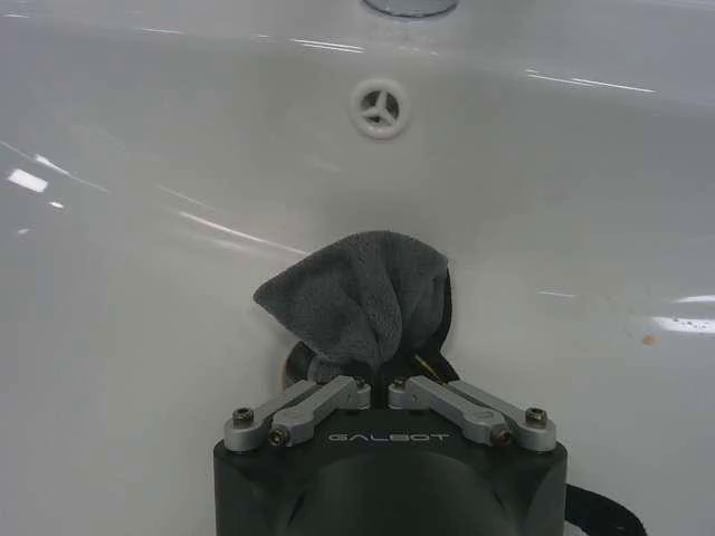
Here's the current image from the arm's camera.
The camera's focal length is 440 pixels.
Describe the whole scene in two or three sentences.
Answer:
A dark robot gripper with silver-grey linkages is reaching into a glossy white basin, with a bunched dark grey cloth at its fingertips. A small round white fitting with three spokes is set in the basin wall, and part of a shiny metal object shows at the top edge. There are bright reflections on the surface and a few small brownish spots on the right.
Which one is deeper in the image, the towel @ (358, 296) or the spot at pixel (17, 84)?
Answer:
The spot at pixel (17, 84)
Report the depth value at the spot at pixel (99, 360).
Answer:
0.232 meters
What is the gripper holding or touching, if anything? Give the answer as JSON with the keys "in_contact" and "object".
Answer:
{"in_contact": true, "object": "a dark grey cloth, bunched up at the fingertips"}
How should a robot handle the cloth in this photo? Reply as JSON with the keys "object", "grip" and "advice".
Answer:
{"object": "grey cloth", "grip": "firm pinch on a bunched fold", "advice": "It is soft and won't break, so grip it firmly enough that it doesn't slip, and press lightly when wiping so the gripper's hard parts don't scratch the glossy surface."}
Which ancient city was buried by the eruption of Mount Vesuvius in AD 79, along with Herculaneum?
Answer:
Pompeii
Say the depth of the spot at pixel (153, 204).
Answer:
0.236 meters
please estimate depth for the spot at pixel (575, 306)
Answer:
0.207 meters
